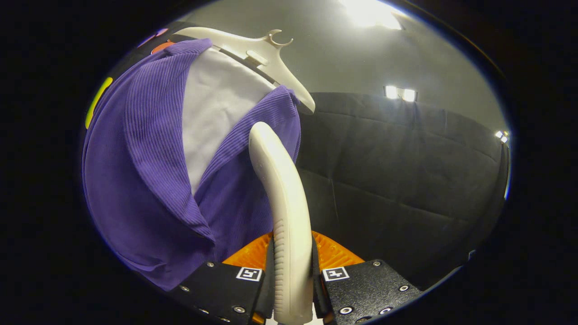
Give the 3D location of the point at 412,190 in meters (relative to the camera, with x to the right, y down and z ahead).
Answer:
(0.439, 0.093, 0.413)

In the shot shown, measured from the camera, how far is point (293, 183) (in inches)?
4.66

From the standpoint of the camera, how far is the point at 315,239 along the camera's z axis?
0.362ft

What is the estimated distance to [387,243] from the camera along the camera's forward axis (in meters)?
0.40

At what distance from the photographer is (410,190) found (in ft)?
1.36

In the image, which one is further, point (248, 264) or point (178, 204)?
point (178, 204)

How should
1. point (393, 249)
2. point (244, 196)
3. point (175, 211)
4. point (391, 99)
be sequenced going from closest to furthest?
point (175, 211) < point (244, 196) < point (393, 249) < point (391, 99)

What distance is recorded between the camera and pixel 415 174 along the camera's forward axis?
1.376 feet

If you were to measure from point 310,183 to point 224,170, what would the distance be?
20.73 inches

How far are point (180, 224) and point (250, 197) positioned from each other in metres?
0.09

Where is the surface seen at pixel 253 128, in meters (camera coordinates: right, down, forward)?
(-0.040, -0.045, 0.139)

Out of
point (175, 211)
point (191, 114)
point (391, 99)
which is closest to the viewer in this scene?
point (175, 211)

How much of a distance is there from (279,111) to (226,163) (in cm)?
9.5

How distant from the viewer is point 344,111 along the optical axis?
0.65 meters

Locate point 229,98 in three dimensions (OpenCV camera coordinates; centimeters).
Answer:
(-7.3, -9.2, 14.1)

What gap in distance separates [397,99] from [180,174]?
2.739ft

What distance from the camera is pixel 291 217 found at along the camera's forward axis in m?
0.10

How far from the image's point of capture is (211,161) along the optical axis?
0.443 feet

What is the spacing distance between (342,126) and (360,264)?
66.6cm

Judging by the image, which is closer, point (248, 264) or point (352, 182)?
point (248, 264)

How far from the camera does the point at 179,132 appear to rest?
104 millimetres

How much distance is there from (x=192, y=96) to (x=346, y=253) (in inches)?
8.37

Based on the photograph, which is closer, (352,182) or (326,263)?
(326,263)
